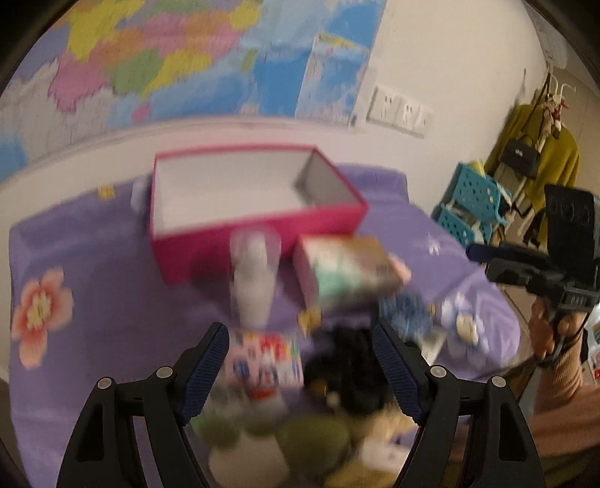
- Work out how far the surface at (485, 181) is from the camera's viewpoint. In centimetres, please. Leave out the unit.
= 63.7
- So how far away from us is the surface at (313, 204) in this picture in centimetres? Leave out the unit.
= 42.5
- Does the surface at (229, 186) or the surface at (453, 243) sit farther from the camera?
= surface at (453, 243)
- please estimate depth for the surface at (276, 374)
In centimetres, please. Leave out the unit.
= 19.0
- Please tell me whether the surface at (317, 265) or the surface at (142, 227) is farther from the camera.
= surface at (142, 227)
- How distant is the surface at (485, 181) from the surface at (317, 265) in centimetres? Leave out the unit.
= 85.2
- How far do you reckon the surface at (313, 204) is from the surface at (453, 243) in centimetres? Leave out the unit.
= 36.9
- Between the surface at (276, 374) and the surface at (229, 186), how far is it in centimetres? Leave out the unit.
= 31.2
